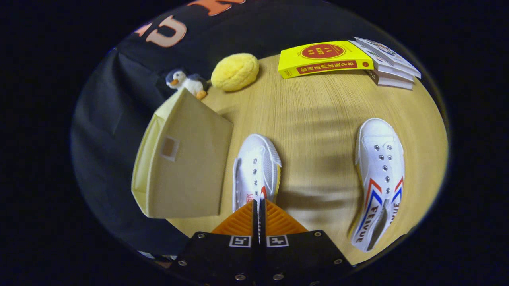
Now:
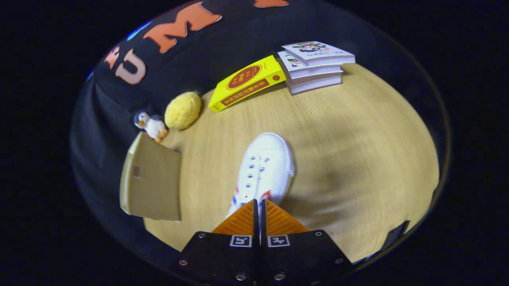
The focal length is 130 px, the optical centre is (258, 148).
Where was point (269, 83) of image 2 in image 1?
[357, 66]
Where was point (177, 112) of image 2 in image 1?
[234, 69]
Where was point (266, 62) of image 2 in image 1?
[348, 46]
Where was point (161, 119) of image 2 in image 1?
[200, 79]
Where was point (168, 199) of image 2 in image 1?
[209, 178]
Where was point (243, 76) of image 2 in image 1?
[322, 50]
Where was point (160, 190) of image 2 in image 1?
[200, 166]
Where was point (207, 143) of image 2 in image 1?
[278, 112]
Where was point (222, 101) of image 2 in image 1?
[298, 68]
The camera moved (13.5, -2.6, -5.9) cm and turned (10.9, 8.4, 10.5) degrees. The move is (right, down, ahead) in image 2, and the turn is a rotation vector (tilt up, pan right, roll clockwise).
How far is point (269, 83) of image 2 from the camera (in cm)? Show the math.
Match in image 1: (357, 66)
Lens distortion: too large to triangulate
Estimated depth ≈ 31.4 cm
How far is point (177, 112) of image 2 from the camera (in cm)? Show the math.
Match in image 1: (234, 69)
Lens distortion: too large to triangulate
Estimated depth ≈ 38.7 cm
